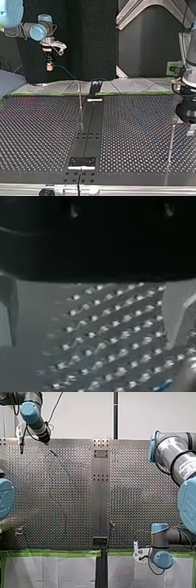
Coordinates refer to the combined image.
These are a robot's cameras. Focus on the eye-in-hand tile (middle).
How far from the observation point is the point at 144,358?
0.38m

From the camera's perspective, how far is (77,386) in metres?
0.34

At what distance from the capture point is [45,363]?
1.145ft

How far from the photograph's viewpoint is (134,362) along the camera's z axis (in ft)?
1.22

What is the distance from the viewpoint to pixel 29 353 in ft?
1.15

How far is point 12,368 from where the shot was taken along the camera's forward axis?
33.9 centimetres

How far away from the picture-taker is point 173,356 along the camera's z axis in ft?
1.27

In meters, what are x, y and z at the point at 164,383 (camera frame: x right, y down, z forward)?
(0.054, 0.073, 0.358)

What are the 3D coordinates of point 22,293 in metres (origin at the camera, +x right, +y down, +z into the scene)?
(-0.069, -0.001, 0.396)

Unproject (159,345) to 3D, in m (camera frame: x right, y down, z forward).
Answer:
(0.054, 0.045, 0.391)

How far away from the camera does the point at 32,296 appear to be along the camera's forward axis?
397 millimetres

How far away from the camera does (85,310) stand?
0.40 meters
